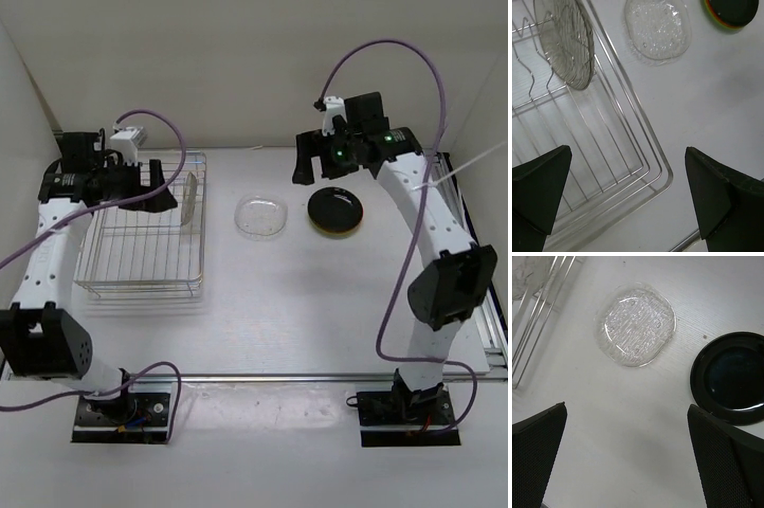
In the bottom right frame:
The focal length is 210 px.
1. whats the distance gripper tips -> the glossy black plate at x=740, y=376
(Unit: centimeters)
Approx. 25.8 cm.
